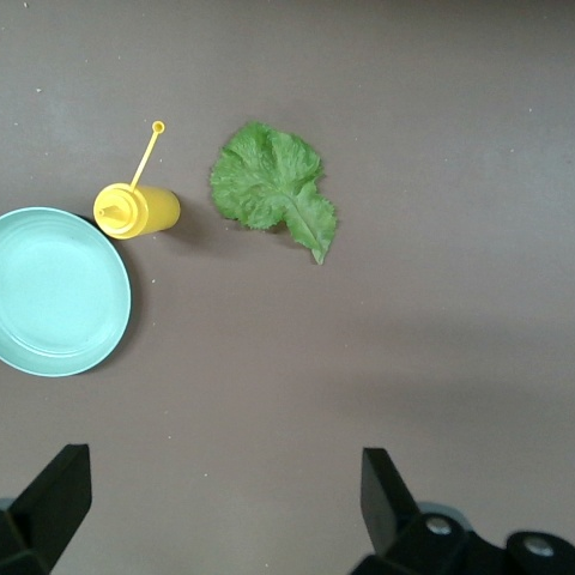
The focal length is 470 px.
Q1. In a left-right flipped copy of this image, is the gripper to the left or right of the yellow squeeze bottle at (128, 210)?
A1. Left.

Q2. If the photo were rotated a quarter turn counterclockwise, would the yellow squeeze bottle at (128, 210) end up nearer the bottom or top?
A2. Bottom.

